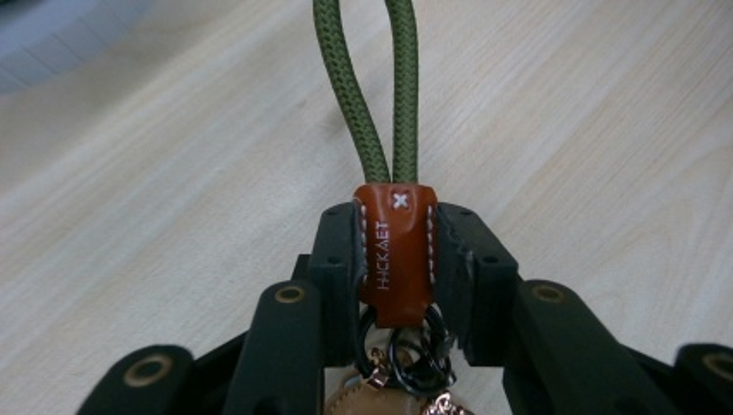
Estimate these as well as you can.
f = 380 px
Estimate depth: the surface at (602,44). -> ~14.9 centimetres
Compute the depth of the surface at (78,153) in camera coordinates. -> ~13.2 centimetres
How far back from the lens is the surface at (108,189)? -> ~12.9 centimetres
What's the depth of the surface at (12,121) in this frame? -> ~13.3 centimetres
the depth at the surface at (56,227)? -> ~12.6 centimetres
